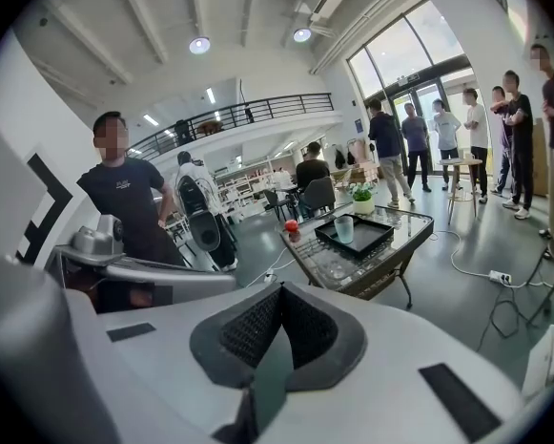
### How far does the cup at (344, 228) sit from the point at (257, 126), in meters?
4.44 meters

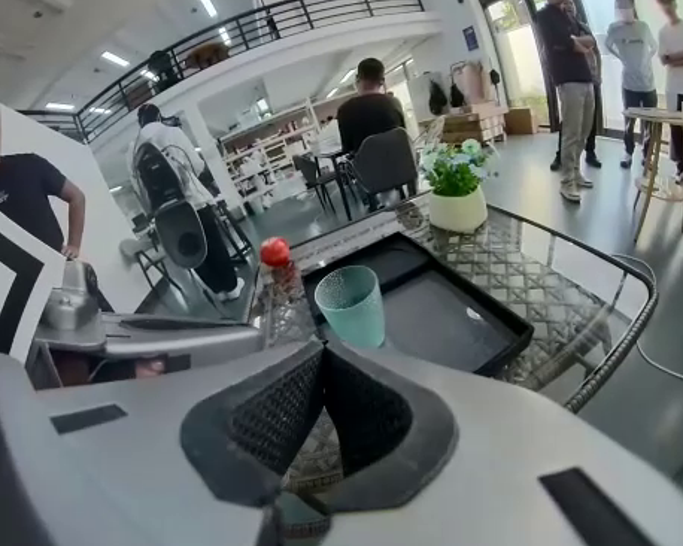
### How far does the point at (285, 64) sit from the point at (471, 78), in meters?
3.34 meters

